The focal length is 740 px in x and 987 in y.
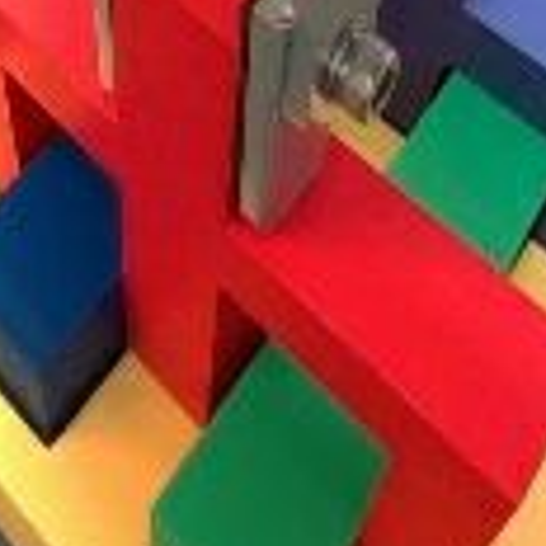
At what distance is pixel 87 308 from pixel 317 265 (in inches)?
2.53

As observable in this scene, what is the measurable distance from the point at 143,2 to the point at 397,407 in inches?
2.70

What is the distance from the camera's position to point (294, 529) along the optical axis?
0.161 m

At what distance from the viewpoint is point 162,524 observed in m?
0.158

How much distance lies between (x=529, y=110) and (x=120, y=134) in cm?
12.6

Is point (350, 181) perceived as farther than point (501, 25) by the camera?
No

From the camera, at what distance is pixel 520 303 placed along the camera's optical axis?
0.465 ft

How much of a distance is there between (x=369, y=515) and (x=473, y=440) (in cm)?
3.8

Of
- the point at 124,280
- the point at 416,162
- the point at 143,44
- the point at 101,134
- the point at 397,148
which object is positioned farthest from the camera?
the point at 397,148

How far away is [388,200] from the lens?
0.149m

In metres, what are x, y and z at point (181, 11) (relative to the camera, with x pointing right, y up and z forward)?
(-0.015, 0.032, 0.120)

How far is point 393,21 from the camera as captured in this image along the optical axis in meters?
0.235

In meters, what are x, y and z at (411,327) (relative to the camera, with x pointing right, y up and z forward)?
(0.024, -0.007, 0.136)

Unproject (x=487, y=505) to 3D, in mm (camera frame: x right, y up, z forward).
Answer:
(35, -29, 128)

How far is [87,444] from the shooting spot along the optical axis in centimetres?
19.0

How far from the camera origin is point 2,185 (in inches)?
8.46

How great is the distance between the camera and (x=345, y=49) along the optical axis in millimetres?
113

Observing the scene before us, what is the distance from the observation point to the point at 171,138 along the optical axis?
13.9 centimetres

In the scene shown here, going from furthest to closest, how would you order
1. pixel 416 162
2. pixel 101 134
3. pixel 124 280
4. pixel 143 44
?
1. pixel 416 162
2. pixel 124 280
3. pixel 101 134
4. pixel 143 44

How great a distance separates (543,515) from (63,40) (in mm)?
151

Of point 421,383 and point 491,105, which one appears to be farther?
point 491,105

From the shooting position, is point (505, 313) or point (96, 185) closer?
point (505, 313)

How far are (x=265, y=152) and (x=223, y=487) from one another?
6.3cm
